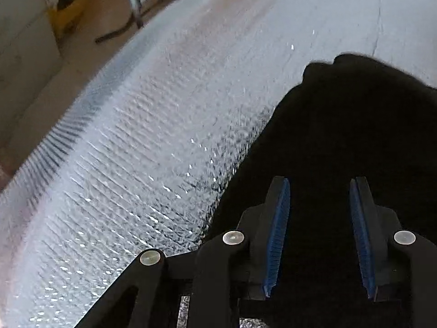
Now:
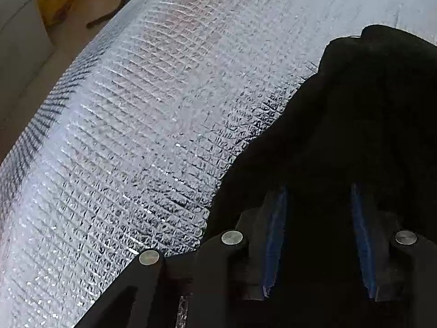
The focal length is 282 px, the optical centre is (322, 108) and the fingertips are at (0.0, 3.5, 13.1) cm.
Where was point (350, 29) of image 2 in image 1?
[330, 56]
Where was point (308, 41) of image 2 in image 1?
[296, 65]
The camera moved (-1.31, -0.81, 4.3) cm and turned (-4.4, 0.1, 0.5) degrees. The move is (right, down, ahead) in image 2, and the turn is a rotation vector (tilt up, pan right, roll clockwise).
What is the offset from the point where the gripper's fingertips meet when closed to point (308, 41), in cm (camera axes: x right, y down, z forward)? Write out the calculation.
Same point in image 1: (296, 65)
Lens distortion: small
With the camera's turn undone = (296, 65) rotated by (4.4, -0.1, -0.5) degrees = (295, 43)
Shift in x = 295 − 308 = -13 px
Pixels from centre = 295 − 322 = -27 px
Depth = (focal length × move right − pixels from centre × move ahead) / shift = (282 × (-1.31) − (-27) × 4.3) / (-13) = (-369.42 − (-116.1)) / (-13) = -253.32 / (-13) = 19.5 cm
Right of the camera = (x − centre x) × depth / focal length = (308 − 322) × 19.5 / 282 = -1.0 cm
Down from the camera = (y − centre y) × depth / focal length = (41 − 108) × 19.5 / 282 = -4.6 cm
Offset = (right, down, depth) − fingertips = (-1.0, -4.6, 19.5) − (0.0, 3.5, 13.1) = (-1.0, -8.1, 6.4) cm
Between the fingers? no
